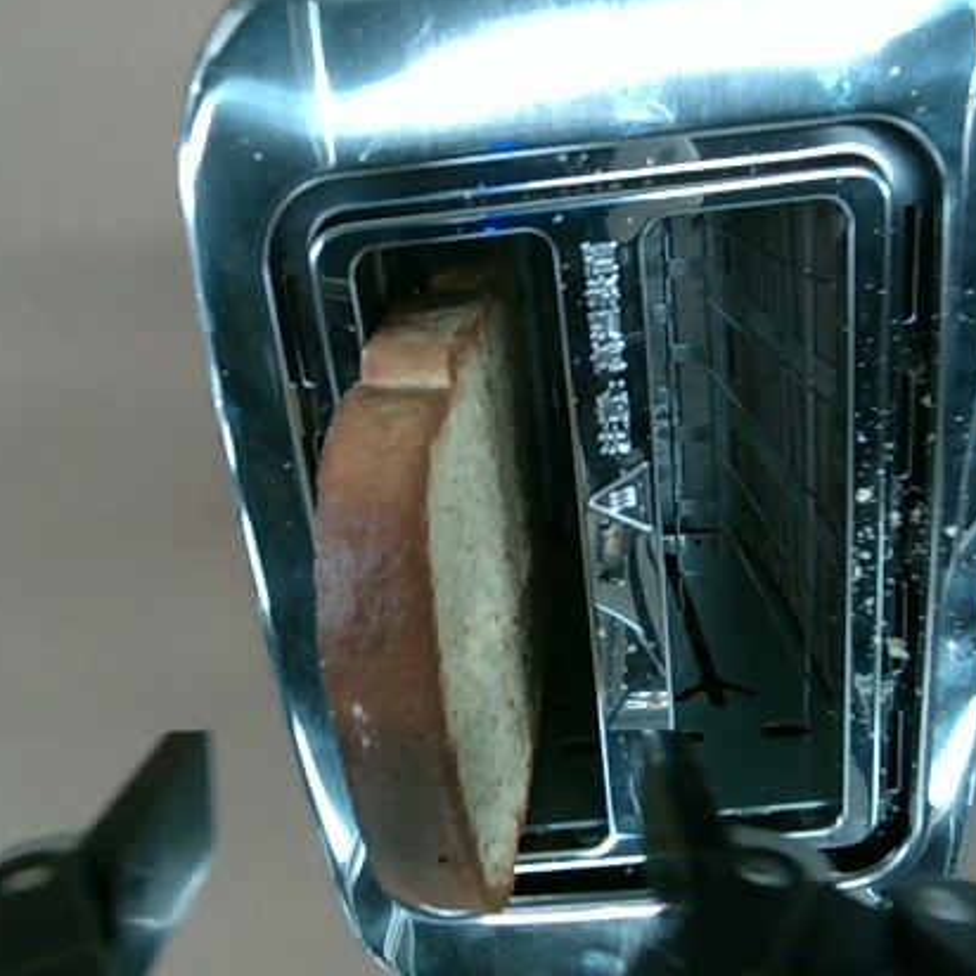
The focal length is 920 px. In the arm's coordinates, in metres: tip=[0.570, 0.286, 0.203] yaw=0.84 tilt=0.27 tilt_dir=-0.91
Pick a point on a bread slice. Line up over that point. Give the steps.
Bread slice: at (425, 555)
Where the gripper would land: (426, 764)
Gap right in the picture ≈ 0.003 m
Gap up in the picture ≈ 0.049 m
Picture right, in the arm's axes = (cos(yaw), sin(yaw)) = (cos(0.84), sin(0.84)) = (0.667, 0.745)
Picture up, in the arm's axes = (-sin(yaw), cos(yaw)) = (-0.745, 0.667)
Move = gap right · picture right + gap up · picture up = 0.003 · (0.667, 0.745) + 0.049 · (-0.745, 0.667) = (-0.035, 0.035) m
Target = tip + move = (0.570, 0.286) + (-0.035, 0.035) = (0.535, 0.321) m
Distance to move = √((-0.035)² + 0.035²) = 0.049 m
Lined up to begin with (within 0.02 m)? 0.049 ≥ 0.02, so no
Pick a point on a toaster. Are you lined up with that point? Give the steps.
Toaster: at (709, 93)
Where the gripper would land: (426, 764)
Gap right in the picture ≈ 0.049 m
Gap up in the picture ≈ 0.112 m
Picture right, in the arm's axes = (cos(yaw), sin(yaw)) = (cos(0.84), sin(0.84)) = (0.667, 0.745)
Picture up, in the arm's axes = (-sin(yaw), cos(yaw)) = (-0.745, 0.667)
Move = gap right · picture right + gap up · picture up = 0.049 · (0.667, 0.745) + 0.112 · (-0.745, 0.667) = (-0.051, 0.111) m
Target = tip + move = (0.570, 0.286) + (-0.051, 0.111) = (0.519, 0.397) m
Distance to move = √((-0.051)² + 0.111²) = 0.122 m
Lined up (within 0.02 m)? 0.122 ≥ 0.02, so no
